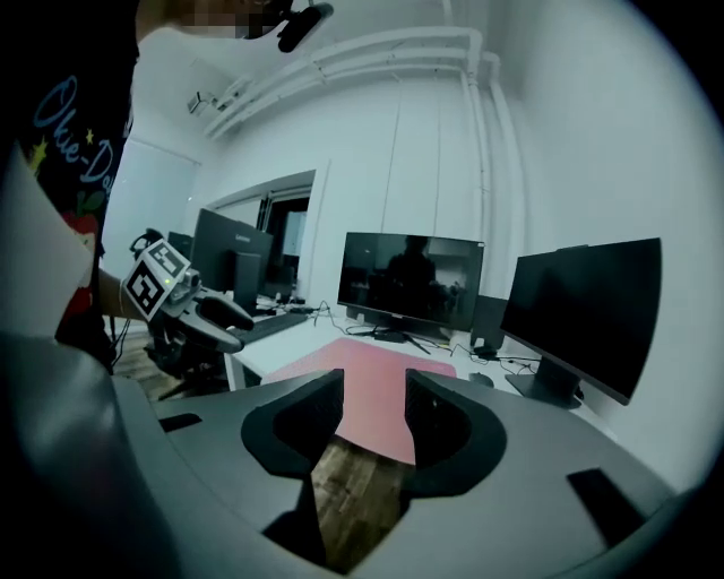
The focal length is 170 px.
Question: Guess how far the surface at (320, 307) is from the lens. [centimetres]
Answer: The surface at (320, 307) sits about 111.1 cm away.

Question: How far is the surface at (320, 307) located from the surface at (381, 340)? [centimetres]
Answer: Close to 55.9 cm.

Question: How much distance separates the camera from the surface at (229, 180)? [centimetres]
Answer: Depth: 158.3 cm.

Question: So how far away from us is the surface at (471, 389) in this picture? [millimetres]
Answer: It's 63 mm away.

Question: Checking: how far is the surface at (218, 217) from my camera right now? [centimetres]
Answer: It's about 51.6 cm away.

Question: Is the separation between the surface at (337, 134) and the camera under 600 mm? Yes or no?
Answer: no

